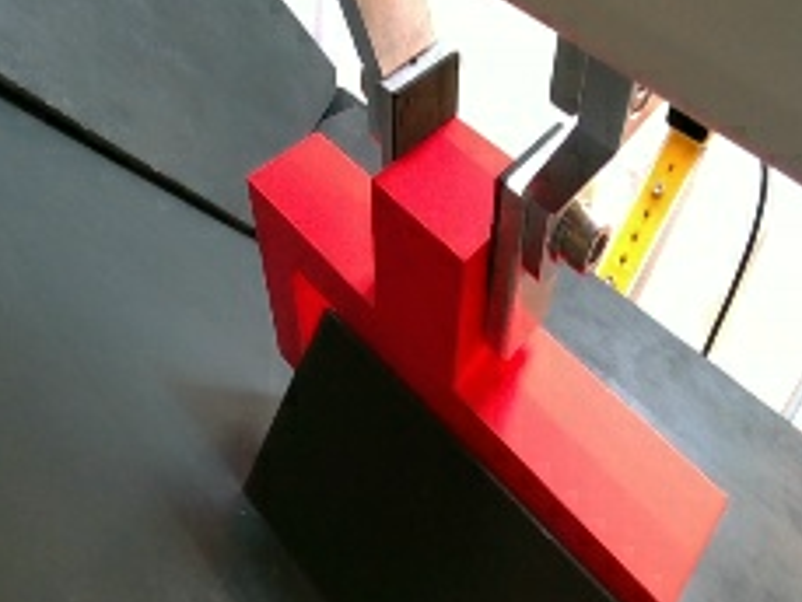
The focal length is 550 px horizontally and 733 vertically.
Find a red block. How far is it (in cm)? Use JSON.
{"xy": [401, 253], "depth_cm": 13.2}
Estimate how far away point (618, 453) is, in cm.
13.6
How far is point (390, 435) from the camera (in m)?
0.144
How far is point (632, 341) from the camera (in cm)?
44.7
